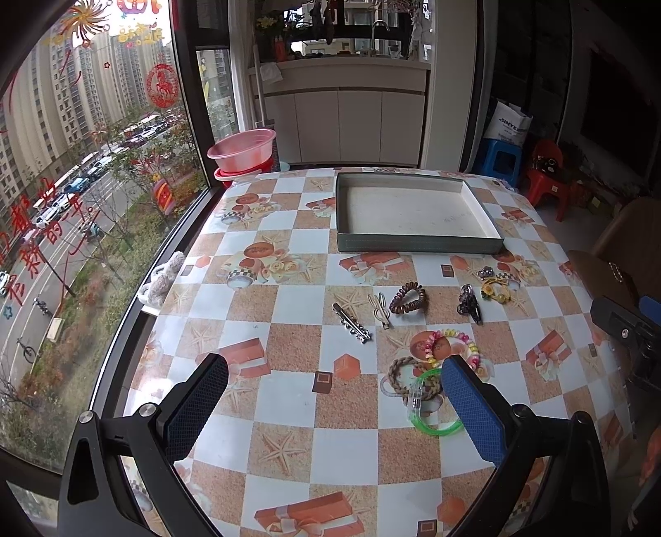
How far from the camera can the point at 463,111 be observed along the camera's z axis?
119.4 cm

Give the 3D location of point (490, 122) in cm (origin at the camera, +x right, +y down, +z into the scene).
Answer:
(108.3, -110.1, 124.7)

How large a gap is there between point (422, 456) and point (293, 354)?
18.7 cm

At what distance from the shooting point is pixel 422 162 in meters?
1.60

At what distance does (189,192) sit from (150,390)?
49.65 inches

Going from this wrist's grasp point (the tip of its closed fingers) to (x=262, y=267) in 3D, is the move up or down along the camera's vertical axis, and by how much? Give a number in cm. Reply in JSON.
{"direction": "up", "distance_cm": 5.8}

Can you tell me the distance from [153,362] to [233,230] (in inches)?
10.97

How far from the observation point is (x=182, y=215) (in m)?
1.15

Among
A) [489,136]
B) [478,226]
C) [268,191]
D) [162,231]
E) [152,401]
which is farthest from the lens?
[489,136]

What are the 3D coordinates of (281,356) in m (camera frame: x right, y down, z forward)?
(-0.062, 0.087, 0.289)

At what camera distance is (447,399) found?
0.24 m

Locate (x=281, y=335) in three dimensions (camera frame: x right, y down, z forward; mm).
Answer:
(-64, 65, 308)

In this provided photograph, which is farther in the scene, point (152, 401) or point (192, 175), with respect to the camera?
point (192, 175)

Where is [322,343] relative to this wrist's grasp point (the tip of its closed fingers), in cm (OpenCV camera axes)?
(-1.2, 3.8, 16.9)

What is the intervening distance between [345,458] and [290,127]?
185.3 cm

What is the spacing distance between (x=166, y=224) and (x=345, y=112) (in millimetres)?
1293

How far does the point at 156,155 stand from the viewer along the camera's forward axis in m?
0.86

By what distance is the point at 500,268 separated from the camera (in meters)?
0.37

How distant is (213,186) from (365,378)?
150.6cm

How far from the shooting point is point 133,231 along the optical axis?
80.8 centimetres

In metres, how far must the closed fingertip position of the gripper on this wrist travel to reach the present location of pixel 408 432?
0.17

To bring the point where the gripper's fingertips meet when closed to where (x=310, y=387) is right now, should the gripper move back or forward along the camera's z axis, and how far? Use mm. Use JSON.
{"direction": "forward", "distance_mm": 133}

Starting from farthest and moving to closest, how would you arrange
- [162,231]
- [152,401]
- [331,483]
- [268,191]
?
1. [162,231]
2. [268,191]
3. [152,401]
4. [331,483]

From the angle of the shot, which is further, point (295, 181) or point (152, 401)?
point (295, 181)

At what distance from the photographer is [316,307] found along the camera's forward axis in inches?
13.08

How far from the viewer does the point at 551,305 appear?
12.13 inches
